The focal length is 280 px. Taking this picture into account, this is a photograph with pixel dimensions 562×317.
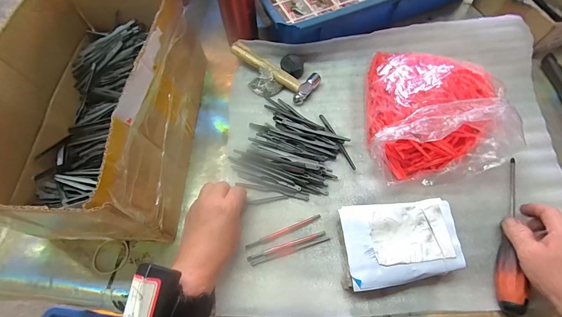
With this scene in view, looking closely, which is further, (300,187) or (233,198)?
(300,187)

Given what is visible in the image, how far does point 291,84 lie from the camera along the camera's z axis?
461 mm

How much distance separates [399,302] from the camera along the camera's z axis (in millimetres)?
330

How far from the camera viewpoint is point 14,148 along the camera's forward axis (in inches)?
12.89

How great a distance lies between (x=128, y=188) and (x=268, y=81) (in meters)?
0.274

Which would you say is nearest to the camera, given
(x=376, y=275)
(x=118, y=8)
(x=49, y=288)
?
(x=376, y=275)

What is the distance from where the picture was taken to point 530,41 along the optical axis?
467 millimetres

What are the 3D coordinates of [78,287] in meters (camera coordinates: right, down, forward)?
(-0.247, 0.157, 0.344)

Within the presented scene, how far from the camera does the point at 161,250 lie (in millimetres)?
366

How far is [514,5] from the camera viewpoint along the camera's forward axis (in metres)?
0.485

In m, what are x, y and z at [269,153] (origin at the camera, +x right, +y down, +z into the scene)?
(-0.016, -0.008, 0.399)

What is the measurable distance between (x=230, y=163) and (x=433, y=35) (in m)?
0.411

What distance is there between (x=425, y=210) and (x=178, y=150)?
0.326m

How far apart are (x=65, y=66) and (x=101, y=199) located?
0.959 feet

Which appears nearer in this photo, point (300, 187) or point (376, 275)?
point (376, 275)

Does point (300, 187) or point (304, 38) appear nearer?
point (300, 187)

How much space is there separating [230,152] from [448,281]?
328 mm

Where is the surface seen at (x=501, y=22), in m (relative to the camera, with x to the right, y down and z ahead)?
(0.360, -0.222, 0.461)

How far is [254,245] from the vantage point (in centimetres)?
36.1

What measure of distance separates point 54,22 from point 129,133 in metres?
0.243

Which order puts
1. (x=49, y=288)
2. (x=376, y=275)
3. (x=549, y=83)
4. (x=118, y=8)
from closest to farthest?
(x=376, y=275) < (x=49, y=288) < (x=118, y=8) < (x=549, y=83)

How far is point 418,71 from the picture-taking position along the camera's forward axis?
1.283 ft

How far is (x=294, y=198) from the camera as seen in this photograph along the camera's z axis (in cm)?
38.7
